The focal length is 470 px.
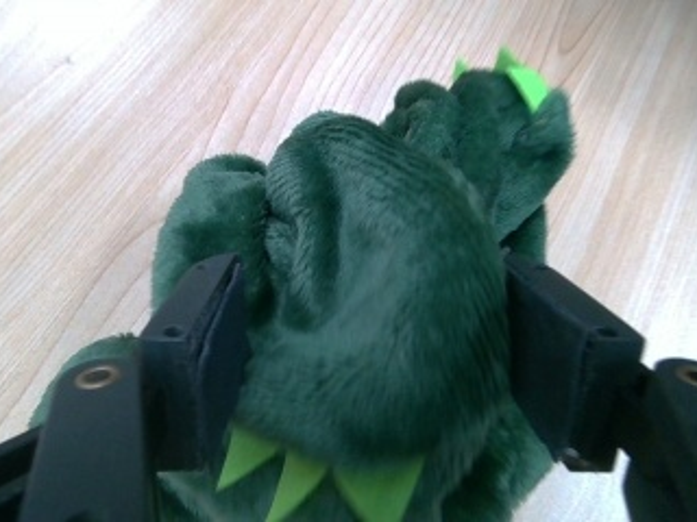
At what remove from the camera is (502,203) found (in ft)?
0.393

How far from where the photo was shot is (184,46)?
23.0cm

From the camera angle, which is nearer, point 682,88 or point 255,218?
point 255,218

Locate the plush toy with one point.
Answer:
(375, 292)

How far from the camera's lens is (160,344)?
6.9cm

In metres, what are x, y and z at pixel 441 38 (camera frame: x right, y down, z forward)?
(0.047, -0.115, 0.246)

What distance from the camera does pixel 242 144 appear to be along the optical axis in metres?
0.216

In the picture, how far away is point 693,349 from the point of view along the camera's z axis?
0.671 feet

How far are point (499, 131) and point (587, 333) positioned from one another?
58mm

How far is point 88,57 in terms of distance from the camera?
8.79 inches

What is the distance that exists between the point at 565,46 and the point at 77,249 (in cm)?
25.6

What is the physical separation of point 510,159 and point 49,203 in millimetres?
189

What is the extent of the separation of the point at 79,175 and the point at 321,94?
118mm

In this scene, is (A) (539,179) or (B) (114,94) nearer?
(A) (539,179)

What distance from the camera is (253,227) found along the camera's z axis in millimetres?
111

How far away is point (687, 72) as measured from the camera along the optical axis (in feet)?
0.822

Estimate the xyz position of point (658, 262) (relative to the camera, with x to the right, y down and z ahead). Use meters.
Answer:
(0.136, 0.000, 0.216)

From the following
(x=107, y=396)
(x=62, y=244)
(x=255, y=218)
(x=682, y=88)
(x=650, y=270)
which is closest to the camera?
(x=107, y=396)
